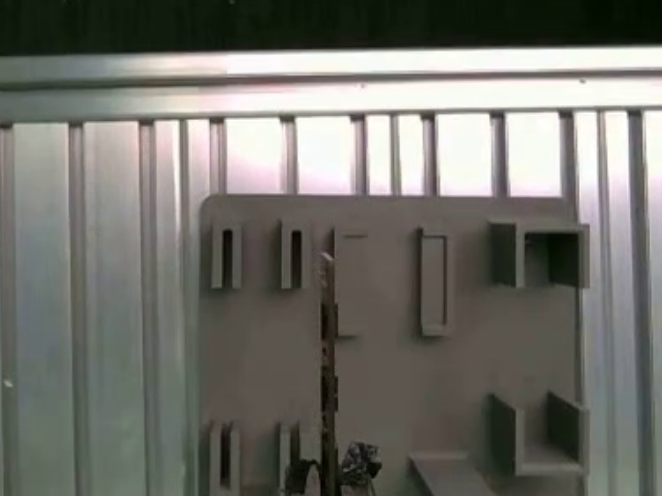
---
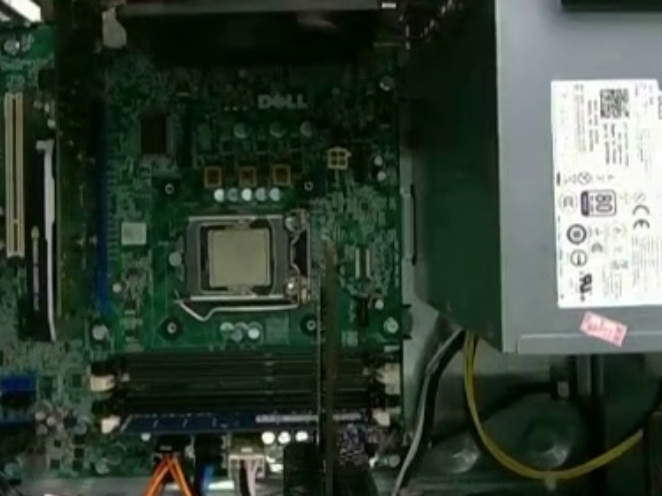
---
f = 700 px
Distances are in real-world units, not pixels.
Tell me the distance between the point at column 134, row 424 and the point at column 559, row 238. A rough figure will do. Just about 23 centimetres.
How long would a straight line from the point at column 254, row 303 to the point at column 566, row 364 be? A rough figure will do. Straight line: 18 centimetres.
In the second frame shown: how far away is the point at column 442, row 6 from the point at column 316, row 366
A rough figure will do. Approximately 19 centimetres.
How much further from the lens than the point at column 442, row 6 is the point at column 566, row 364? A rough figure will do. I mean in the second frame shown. Estimated 10 centimetres.
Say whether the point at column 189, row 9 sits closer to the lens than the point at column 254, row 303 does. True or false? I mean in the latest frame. true
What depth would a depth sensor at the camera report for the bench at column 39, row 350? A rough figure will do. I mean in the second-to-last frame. The camera is 38 centimetres from the bench at column 39, row 350.
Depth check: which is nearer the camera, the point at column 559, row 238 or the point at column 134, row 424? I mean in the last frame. The point at column 559, row 238 is closer to the camera.
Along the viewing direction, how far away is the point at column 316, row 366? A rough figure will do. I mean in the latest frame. Depth: 38 centimetres.
